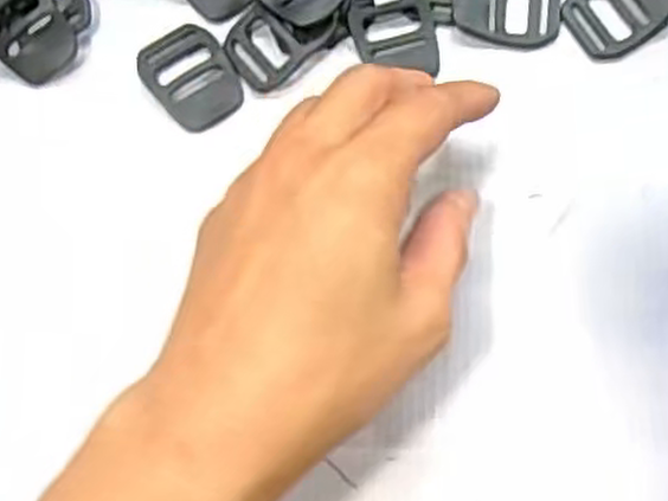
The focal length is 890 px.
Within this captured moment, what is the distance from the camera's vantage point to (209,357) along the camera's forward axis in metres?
0.21

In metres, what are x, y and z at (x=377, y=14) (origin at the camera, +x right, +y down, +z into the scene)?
(0.016, -0.085, 0.317)

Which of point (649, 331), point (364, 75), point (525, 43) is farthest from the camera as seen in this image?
point (525, 43)

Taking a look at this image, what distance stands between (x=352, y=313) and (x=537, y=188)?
114 mm

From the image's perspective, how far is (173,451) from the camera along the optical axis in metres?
0.20

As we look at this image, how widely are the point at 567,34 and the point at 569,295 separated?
0.312 feet

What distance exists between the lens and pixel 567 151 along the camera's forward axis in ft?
0.99

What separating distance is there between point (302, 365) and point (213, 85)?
0.456 ft

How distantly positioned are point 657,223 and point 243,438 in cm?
16.4

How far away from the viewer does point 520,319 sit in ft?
0.94

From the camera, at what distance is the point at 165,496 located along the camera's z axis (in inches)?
7.95

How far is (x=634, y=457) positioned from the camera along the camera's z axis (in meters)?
0.28

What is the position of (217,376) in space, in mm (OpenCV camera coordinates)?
(-27, 29, 208)

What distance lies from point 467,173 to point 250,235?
0.352 ft

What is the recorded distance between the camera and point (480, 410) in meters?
0.28

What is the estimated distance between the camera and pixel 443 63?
0.31 m

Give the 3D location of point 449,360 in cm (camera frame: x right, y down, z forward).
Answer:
(3.7, 3.6, 28.5)

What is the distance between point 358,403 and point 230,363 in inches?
1.26

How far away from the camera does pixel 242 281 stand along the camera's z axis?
0.21m

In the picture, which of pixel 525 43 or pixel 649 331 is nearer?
pixel 649 331

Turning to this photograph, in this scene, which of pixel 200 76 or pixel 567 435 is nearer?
pixel 567 435

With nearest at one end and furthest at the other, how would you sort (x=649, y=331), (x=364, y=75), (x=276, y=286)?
(x=276, y=286) → (x=364, y=75) → (x=649, y=331)

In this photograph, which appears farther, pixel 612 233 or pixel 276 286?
pixel 612 233
